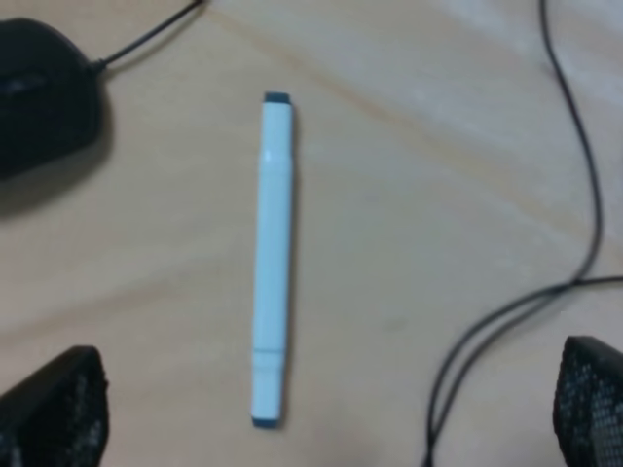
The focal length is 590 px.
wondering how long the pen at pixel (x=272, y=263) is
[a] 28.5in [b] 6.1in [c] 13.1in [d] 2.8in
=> [b] 6.1in
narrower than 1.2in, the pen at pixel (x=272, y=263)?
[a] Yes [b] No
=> [a] Yes
